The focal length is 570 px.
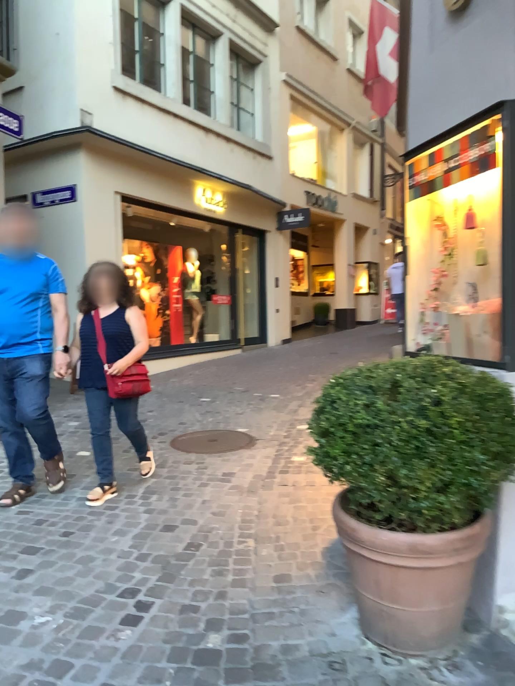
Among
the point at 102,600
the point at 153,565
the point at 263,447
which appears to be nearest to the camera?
the point at 102,600

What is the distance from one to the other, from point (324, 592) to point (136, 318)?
1.92 meters

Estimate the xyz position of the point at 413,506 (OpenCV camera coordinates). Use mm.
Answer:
(493, 538, 1798)

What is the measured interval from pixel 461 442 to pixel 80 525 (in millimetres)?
2210

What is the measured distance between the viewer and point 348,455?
183cm

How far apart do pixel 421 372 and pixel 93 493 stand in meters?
2.32

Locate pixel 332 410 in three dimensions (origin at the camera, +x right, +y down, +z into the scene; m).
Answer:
(0.26, 0.26, 1.96)

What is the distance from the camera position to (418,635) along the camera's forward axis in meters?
1.96

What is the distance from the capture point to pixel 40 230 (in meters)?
3.52

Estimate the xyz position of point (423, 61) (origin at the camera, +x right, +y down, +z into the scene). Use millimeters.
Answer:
(772, -1264, 2635)

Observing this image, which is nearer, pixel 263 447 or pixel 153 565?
pixel 153 565

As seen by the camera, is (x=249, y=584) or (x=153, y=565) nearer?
(x=249, y=584)

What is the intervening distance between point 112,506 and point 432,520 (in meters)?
2.08

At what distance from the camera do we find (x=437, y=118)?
8.09 ft

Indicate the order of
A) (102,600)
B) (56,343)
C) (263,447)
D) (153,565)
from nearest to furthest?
(102,600) → (153,565) → (56,343) → (263,447)

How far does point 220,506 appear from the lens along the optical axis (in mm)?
3361

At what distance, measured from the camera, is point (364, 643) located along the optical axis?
202cm

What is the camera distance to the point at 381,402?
6.12 feet

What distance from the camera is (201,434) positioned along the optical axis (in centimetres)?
498

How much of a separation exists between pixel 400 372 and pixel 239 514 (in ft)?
5.20

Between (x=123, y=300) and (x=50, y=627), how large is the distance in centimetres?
191

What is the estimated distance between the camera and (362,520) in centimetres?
190

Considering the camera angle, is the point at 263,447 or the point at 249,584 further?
the point at 263,447
